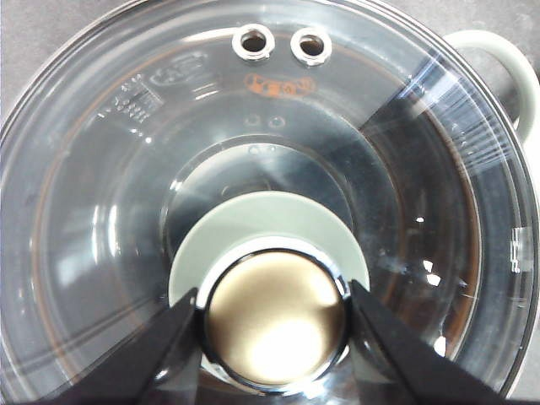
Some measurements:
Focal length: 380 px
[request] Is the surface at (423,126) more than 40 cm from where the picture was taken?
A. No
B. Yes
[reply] A.
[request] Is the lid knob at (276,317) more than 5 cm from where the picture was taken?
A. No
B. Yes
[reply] B.
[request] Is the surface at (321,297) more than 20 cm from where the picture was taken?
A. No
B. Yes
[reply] A.
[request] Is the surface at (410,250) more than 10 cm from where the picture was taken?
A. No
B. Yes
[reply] B.
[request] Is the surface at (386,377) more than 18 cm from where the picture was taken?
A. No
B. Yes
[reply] A.
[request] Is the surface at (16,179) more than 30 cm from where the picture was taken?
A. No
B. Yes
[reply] A.
